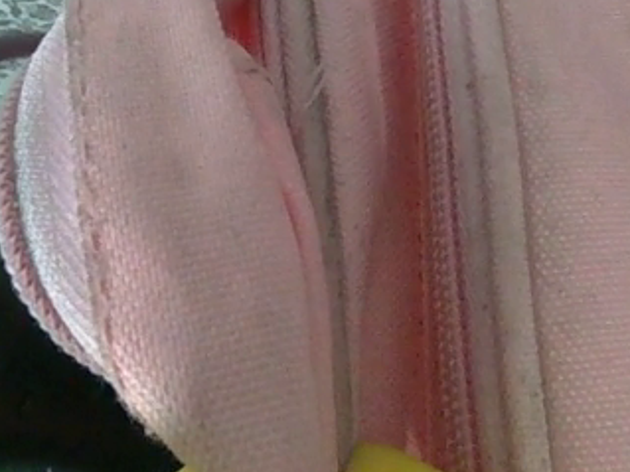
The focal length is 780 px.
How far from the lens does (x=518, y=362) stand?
10.4 cm

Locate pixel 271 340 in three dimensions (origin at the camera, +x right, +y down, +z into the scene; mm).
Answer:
(-4, 11, 80)

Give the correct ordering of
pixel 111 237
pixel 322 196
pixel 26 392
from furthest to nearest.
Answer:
pixel 26 392
pixel 322 196
pixel 111 237

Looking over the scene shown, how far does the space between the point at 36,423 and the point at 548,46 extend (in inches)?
4.38

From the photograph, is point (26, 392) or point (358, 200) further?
point (26, 392)

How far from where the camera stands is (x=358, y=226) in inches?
4.01

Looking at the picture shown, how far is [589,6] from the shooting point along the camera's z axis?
0.425 ft

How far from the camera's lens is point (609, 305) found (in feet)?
0.366

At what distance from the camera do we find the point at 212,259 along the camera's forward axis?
0.262ft

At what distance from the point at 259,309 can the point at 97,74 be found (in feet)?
0.106

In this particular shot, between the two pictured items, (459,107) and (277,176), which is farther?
(459,107)

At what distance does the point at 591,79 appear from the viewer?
12.4cm

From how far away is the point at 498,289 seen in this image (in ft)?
0.349

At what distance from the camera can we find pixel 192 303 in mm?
77

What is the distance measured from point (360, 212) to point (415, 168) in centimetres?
1.6

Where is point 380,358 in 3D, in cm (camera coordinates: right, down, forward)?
(0.8, 1.6, 10.2)

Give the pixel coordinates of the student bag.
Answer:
(623, 109)

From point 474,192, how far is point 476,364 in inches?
0.94
